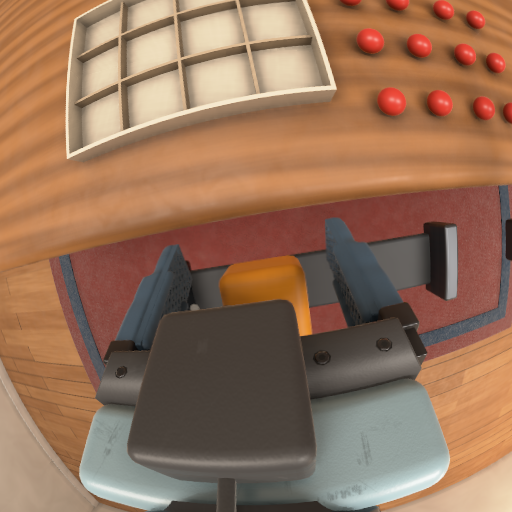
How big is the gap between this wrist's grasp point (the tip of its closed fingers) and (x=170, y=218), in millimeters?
117

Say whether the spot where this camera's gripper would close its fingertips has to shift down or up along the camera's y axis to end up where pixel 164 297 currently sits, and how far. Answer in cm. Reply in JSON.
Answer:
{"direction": "down", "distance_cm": 2.3}

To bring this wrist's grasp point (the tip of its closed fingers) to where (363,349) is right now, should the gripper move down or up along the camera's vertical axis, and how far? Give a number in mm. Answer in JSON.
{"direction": "down", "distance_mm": 28}

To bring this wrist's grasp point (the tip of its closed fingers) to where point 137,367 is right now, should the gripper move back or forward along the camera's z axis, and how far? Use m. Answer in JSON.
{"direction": "back", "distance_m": 0.087}

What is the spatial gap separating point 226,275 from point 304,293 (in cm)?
4.9

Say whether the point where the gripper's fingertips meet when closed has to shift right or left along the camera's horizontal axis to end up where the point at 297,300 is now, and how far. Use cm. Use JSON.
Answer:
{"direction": "right", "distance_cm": 2.6}

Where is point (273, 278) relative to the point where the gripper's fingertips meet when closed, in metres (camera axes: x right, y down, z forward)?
(0.012, 0.017, -0.002)

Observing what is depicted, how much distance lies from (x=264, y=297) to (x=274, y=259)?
1.36 inches

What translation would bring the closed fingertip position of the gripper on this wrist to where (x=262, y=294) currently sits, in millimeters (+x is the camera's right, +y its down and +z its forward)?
(5, 26, -1)

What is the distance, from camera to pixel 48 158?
23.2 cm

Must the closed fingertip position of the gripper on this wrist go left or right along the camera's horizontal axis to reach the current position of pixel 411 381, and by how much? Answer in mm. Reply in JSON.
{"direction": "right", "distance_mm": 40}

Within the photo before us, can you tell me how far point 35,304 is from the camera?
116.2cm

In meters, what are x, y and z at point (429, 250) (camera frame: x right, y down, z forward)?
(0.166, -0.005, 0.214)

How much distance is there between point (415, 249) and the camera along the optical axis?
0.706ft

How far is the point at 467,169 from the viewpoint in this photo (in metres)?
0.207

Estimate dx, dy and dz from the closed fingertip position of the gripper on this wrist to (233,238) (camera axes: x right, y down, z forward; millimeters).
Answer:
(-85, -64, 846)

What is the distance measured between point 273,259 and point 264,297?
0.114 ft

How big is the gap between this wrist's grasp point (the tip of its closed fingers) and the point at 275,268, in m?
0.017

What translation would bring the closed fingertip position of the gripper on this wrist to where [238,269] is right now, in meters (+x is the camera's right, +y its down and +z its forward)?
(-0.010, 0.012, 0.012)

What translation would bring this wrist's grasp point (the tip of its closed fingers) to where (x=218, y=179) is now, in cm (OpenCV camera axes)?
(-3.2, -6.5, 6.9)
